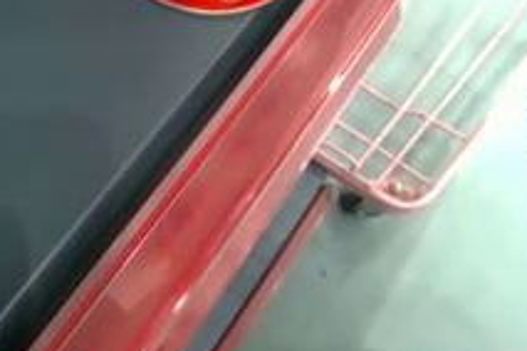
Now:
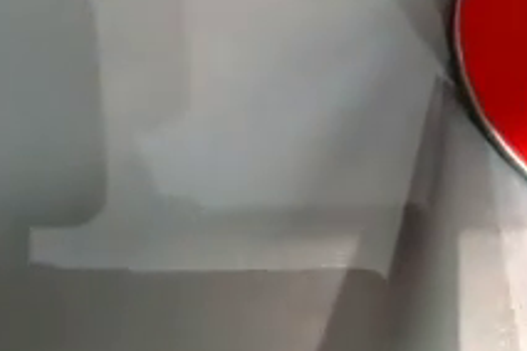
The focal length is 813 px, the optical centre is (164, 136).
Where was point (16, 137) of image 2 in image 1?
out of view
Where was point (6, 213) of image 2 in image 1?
out of view
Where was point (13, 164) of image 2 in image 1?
out of view
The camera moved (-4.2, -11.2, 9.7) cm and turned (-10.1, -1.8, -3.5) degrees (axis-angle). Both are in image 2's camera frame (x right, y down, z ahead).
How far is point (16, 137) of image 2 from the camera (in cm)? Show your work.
In image 1: out of view, so can't triangulate
Depth ≈ 14.0 cm
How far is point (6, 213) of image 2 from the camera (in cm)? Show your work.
In image 1: out of view, so can't triangulate
Depth ≈ 13.6 cm
